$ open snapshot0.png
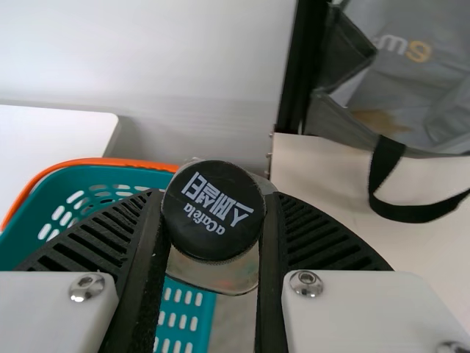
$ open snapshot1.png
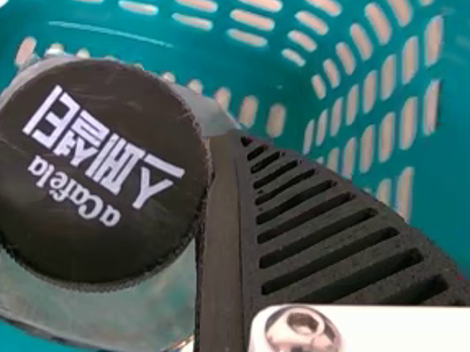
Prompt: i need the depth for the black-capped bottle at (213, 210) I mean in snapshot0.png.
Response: 10.6 cm.

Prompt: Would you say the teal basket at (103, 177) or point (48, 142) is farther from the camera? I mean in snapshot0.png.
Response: Point (48, 142).

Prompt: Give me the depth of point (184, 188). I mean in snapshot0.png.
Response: 10.9 cm.

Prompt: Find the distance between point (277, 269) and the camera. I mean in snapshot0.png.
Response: 8.2 cm.

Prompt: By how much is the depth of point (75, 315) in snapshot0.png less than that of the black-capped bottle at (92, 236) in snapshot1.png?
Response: 4.4 cm.

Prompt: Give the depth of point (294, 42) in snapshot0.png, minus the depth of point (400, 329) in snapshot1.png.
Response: 30.1 cm.

